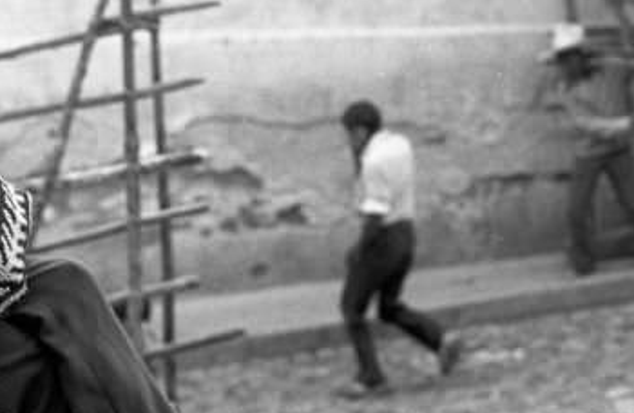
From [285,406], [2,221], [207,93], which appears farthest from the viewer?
[207,93]

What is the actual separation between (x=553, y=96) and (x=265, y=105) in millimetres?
1557

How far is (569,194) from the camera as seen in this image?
10.5 m

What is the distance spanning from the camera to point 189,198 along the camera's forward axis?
10394mm

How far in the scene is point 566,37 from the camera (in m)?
10.2

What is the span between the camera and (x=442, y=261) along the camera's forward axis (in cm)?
1076

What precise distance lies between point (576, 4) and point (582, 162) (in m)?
0.90

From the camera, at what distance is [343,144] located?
10.5 metres

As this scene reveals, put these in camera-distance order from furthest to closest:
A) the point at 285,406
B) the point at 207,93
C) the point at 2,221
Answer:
the point at 207,93 > the point at 285,406 > the point at 2,221

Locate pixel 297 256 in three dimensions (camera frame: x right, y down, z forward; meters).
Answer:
(-0.10, 0.26, 10.58)

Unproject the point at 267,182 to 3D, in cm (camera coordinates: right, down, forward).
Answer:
(-26, -13, 1048)

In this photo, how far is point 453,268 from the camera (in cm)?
1069

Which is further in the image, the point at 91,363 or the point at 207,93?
the point at 207,93

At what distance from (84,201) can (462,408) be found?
268cm

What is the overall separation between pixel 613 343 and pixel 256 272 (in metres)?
2.15

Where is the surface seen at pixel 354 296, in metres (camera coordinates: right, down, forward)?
(0.17, 0.41, 9.06)

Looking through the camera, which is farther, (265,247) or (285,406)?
(265,247)

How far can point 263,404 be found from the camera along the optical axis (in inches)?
345

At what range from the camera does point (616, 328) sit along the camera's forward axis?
31.2 ft

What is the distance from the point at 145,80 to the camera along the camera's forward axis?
10132 millimetres

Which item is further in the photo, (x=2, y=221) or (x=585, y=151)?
(x=585, y=151)

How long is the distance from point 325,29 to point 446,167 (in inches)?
39.5

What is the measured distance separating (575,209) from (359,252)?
5.31ft
